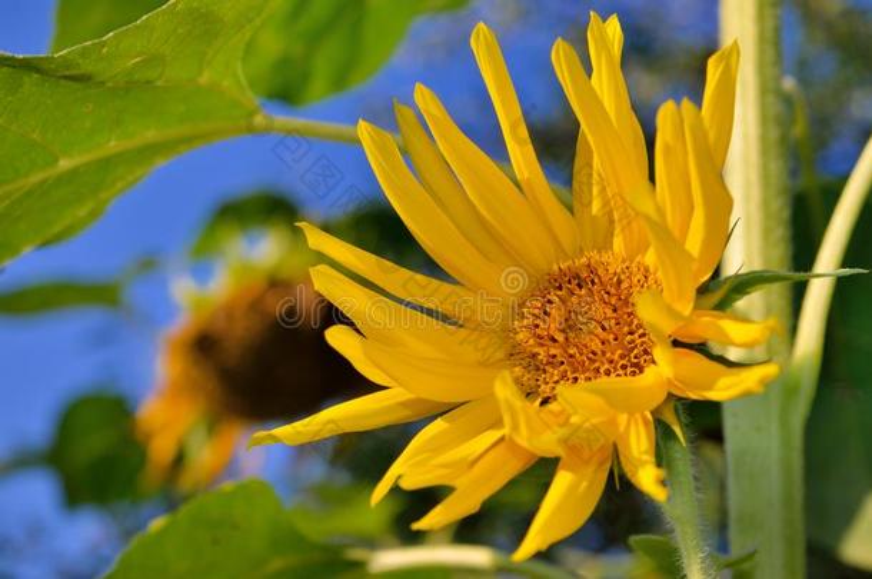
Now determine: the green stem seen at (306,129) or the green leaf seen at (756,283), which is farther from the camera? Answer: The green stem
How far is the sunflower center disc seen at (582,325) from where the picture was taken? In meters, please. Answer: 0.496 m
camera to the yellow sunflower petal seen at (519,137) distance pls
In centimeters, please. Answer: 48.4 cm
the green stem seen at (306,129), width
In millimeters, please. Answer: 5 mm
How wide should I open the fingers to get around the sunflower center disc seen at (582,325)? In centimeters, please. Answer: 4.5 cm
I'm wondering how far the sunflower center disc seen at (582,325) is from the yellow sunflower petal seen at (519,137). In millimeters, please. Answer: 51 mm
